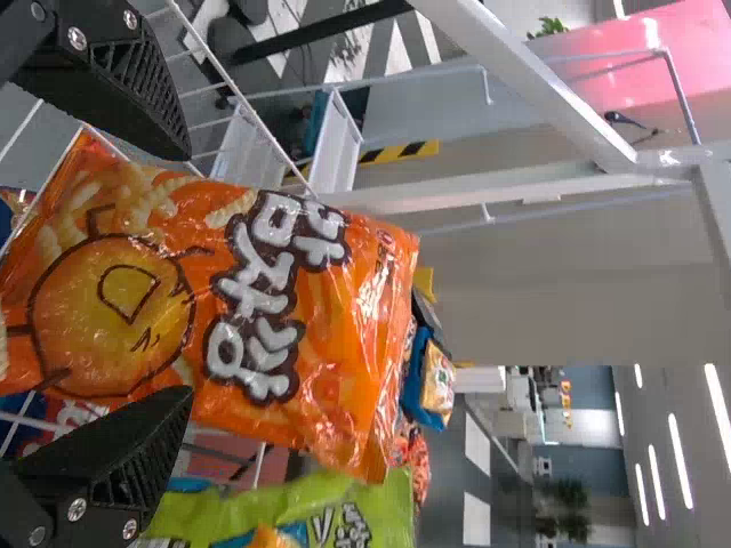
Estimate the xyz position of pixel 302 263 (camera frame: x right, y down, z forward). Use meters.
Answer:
(-0.037, -0.005, 0.247)

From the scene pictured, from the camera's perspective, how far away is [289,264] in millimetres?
246

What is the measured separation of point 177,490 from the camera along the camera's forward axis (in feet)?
0.723

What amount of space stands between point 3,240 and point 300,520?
0.235 m

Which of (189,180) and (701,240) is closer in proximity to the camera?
(189,180)

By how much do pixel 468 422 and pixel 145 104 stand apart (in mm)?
5959

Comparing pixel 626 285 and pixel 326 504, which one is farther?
pixel 626 285

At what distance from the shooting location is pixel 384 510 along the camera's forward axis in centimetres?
22.6

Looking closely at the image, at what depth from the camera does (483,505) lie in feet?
19.268

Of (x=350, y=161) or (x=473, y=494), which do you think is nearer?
(x=350, y=161)

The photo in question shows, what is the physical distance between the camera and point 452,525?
451.2cm

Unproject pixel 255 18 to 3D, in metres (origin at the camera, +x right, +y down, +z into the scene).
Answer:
(-0.519, -1.142, 2.012)

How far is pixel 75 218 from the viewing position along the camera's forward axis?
224mm

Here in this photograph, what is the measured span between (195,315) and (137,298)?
0.093 ft

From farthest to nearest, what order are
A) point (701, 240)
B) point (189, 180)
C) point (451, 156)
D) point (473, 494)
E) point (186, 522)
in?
point (473, 494) > point (451, 156) > point (701, 240) > point (189, 180) > point (186, 522)

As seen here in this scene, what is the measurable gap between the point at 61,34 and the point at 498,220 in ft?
4.458

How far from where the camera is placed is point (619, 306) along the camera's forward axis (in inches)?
55.16

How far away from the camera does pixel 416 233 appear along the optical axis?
155.1cm

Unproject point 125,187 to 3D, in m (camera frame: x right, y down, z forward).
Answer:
(-0.130, -0.045, 0.237)

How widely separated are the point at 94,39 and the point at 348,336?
0.165m

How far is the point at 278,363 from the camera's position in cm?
22.7

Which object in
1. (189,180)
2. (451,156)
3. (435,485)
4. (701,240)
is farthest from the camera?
(435,485)

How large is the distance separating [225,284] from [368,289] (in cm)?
7.6
